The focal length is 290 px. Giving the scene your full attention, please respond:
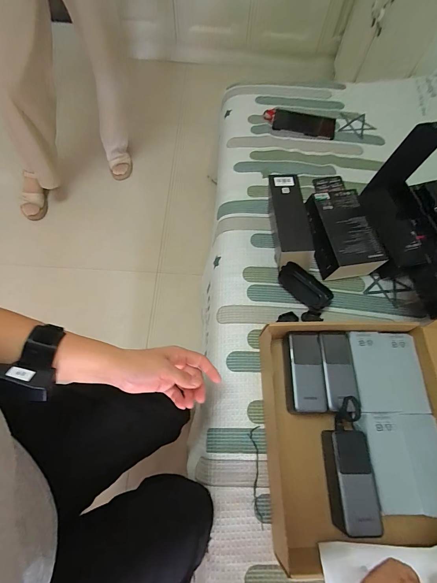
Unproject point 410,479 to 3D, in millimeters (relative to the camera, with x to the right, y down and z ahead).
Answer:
(276, 270, 424)

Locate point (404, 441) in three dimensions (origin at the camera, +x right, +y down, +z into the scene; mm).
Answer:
(281, 227, 446)

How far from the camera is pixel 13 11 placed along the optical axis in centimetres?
69.9

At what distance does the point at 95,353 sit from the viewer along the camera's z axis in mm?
367

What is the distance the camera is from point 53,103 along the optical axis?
94.7 centimetres

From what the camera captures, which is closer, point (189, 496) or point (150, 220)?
point (189, 496)

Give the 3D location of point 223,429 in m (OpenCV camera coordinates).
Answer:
(0.008, 0.230, 0.493)

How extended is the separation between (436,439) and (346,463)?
0.150 m

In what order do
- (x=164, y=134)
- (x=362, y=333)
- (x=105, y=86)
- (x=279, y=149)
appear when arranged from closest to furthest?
(x=362, y=333)
(x=279, y=149)
(x=105, y=86)
(x=164, y=134)

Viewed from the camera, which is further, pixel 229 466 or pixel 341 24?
pixel 341 24

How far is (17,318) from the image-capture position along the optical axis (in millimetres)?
358

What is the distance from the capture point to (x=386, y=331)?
514 mm

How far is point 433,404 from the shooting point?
18.53 inches

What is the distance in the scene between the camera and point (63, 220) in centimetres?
185.9

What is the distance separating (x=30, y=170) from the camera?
1078 mm

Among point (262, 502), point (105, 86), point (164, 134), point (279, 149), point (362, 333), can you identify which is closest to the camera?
point (262, 502)

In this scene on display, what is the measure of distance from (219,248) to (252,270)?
97mm

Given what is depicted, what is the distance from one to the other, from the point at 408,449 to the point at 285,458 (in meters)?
0.183

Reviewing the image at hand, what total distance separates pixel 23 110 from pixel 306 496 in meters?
1.250

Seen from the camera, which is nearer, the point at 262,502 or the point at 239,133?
the point at 262,502

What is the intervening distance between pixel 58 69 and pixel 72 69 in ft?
0.166

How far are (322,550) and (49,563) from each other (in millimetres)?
321

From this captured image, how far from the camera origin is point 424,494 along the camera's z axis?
0.416 metres
